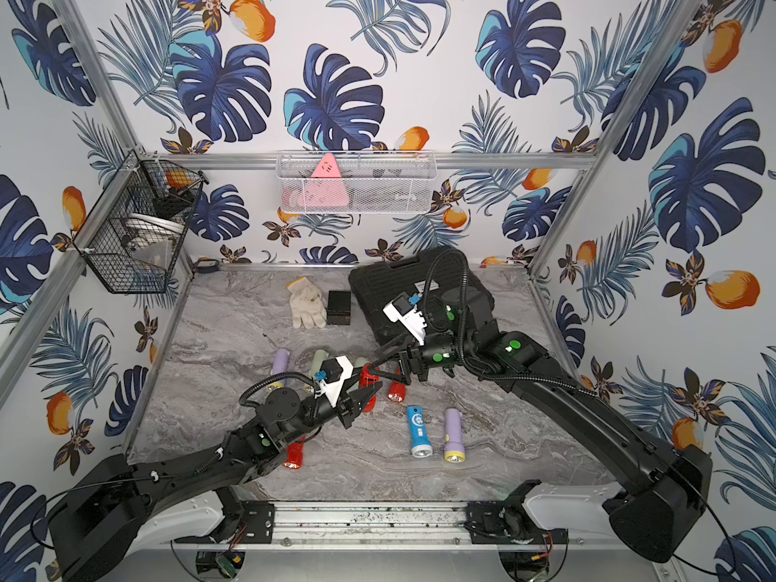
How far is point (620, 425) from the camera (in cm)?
44.4
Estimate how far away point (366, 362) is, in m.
0.981
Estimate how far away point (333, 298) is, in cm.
111.0
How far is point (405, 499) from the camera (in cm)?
79.6
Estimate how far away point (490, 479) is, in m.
0.823
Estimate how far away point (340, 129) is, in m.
0.907
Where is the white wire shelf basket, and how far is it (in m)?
(328, 182), 0.939 m
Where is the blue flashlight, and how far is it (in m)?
(420, 439), 0.849 m
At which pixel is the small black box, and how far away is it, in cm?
(338, 302), 109.9 cm
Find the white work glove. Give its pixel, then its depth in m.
(308, 306), 1.124 m
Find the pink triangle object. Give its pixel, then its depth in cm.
(319, 192), 89.7 cm
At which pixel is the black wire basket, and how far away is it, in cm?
(130, 239), 86.0 cm
